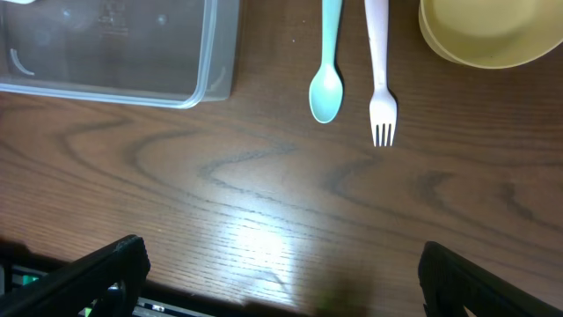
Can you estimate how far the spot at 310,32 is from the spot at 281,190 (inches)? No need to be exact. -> Around 7 inches
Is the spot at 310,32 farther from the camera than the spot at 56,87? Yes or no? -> No
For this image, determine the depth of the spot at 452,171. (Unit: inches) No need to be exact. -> Around 11 inches
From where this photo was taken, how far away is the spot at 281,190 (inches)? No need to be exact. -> Around 12 inches
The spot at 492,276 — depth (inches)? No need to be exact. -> Around 3 inches
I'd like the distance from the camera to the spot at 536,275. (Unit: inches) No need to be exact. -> Around 11 inches
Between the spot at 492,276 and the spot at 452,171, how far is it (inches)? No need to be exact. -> Around 10 inches
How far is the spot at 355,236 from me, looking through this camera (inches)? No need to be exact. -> Around 12 inches
